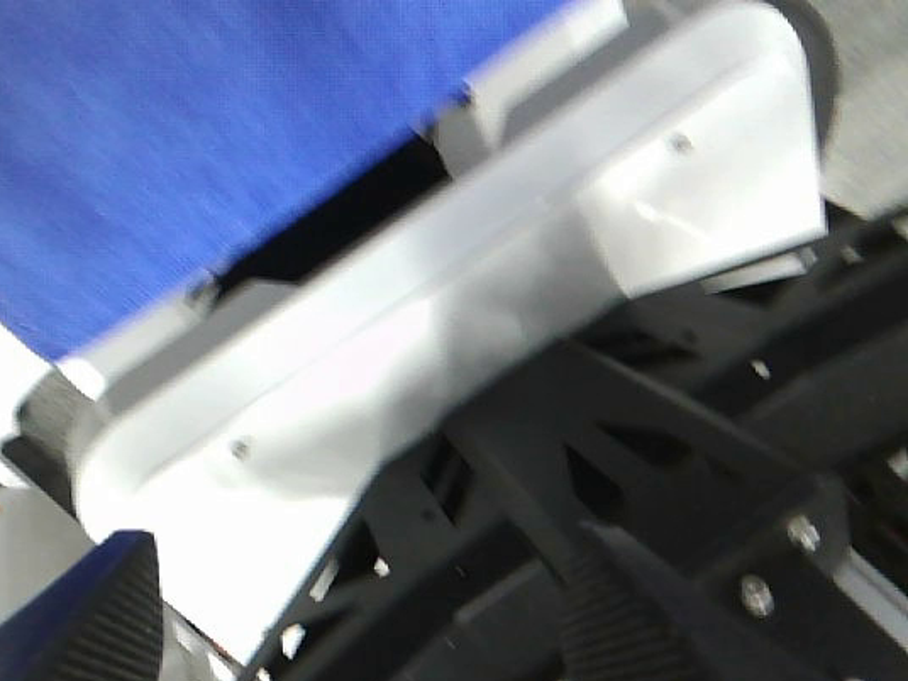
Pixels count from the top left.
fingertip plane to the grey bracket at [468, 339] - 35 centimeters.
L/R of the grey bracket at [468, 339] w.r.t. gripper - Right.
